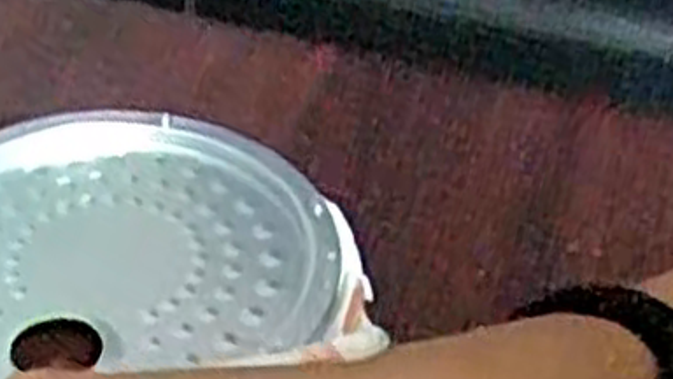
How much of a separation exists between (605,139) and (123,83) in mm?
301

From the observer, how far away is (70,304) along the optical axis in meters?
0.468

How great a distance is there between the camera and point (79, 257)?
19.25 inches

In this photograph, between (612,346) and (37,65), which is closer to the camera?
(612,346)

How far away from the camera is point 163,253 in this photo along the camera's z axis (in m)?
0.502

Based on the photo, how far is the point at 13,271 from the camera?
483 millimetres

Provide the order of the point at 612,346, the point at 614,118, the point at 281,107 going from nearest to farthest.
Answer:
the point at 612,346 < the point at 614,118 < the point at 281,107

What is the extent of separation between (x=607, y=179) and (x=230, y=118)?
233 millimetres

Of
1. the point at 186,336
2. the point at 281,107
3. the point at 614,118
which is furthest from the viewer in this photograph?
the point at 281,107

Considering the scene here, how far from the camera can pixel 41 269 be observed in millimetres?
483

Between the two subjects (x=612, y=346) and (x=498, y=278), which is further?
(x=498, y=278)

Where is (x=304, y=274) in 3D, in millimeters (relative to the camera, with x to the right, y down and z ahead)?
(-13, 33, 485)

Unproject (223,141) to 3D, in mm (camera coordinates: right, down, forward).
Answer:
(-51, -22, 552)

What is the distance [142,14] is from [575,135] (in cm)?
25.3

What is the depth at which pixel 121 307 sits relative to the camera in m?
0.468

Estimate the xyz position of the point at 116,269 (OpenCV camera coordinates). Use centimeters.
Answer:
(-8.7, 3.1, 48.5)

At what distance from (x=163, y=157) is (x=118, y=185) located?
0.027 meters

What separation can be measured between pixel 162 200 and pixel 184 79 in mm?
225

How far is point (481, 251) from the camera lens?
2.397 feet

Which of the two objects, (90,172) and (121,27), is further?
(121,27)

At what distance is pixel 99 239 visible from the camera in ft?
1.637

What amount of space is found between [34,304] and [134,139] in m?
0.121

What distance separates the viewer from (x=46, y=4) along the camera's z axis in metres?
0.738
